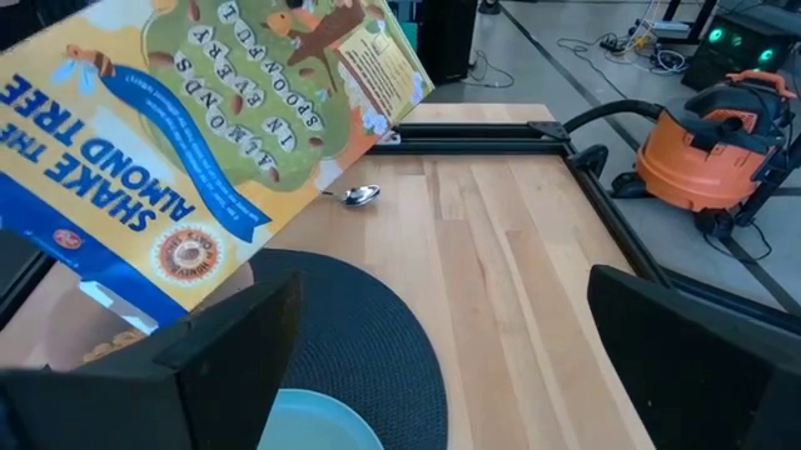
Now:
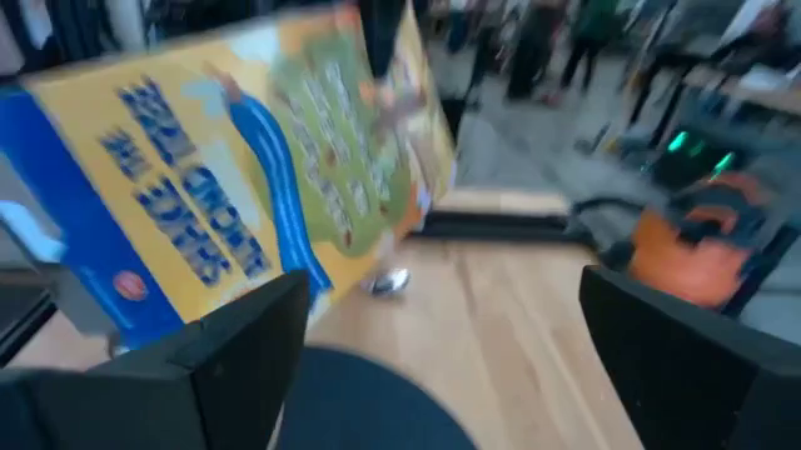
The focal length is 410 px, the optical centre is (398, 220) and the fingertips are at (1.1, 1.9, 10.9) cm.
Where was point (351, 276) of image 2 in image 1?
[289, 207]
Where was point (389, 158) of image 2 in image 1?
[319, 87]
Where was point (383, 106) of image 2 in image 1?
[304, 33]
